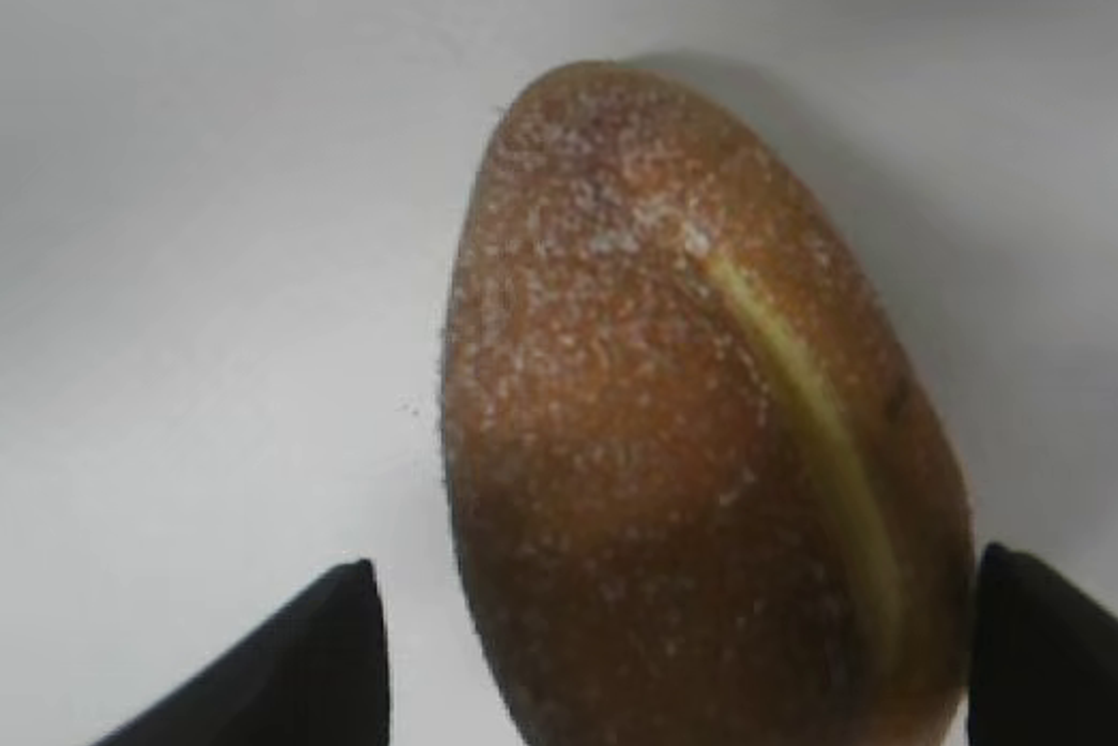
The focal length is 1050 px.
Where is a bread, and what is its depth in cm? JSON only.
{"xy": [686, 511], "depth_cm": 11.4}
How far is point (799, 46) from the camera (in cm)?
16.5
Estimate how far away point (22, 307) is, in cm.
16.3
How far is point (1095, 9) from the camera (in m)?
0.166
